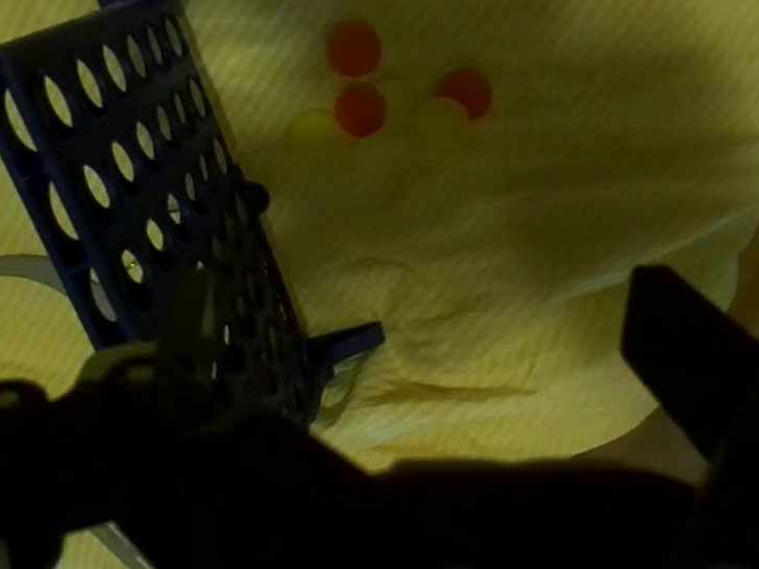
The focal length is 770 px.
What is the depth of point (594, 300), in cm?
47.5
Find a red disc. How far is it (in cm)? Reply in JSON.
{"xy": [362, 106], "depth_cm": 47.5}
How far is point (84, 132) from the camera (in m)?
0.274
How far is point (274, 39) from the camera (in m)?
0.466
